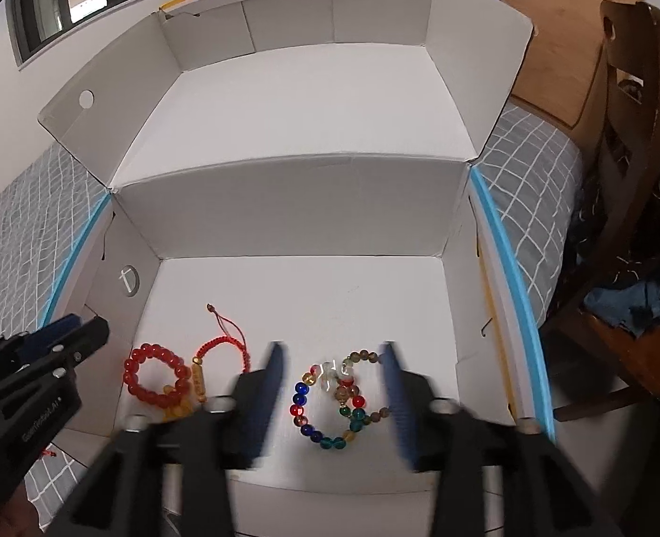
> Check: point (180, 427) nearer than 0.2m to camera?
Yes
> Quick one: depth of point (552, 111) in m? Round it.
0.46m
> For my depth test, please say which of point (352, 489) and point (242, 312) is the farther object.
Point (242, 312)
> Which is closer to the camera if you compare point (389, 150) and point (182, 76)?
Point (389, 150)
> Could you estimate how far point (117, 294) is from the camera in m? Round it.
0.24m
